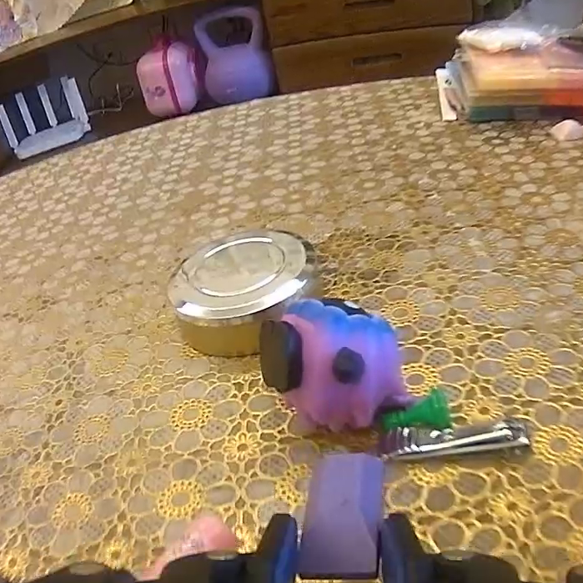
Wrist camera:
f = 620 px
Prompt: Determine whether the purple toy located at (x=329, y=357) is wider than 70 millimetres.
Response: Nope

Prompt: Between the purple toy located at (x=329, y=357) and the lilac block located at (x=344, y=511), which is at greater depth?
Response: purple toy

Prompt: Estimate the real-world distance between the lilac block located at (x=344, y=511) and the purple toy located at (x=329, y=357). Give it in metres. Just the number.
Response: 0.077

